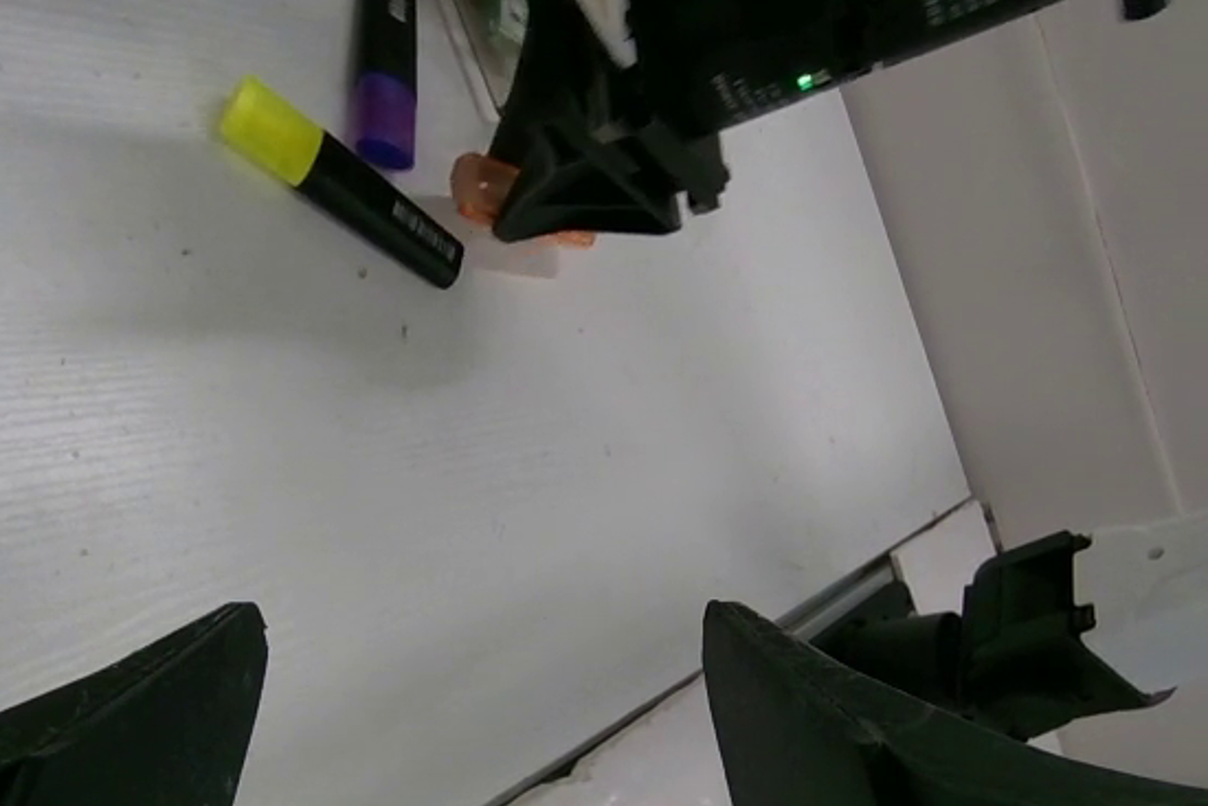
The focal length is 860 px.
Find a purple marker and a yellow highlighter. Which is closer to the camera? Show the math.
Purple marker: pixel (385, 80), depth ~ 34.1 cm
Yellow highlighter: pixel (264, 128), depth ~ 29.6 cm
Depths: 29.6 < 34.1
Closer to the camera: yellow highlighter
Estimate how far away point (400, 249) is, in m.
0.34
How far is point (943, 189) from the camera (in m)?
0.70
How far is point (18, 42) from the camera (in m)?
0.26
